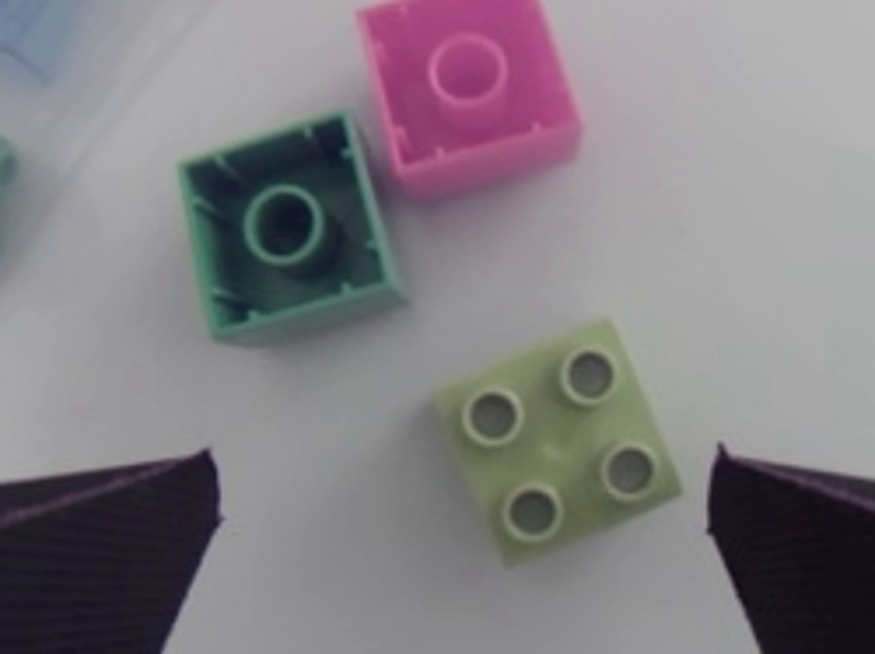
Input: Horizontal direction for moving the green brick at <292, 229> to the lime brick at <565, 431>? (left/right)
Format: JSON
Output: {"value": "right"}
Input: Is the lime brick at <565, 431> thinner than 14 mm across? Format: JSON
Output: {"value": false}
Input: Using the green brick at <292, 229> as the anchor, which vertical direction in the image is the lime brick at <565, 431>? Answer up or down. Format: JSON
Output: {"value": "down"}
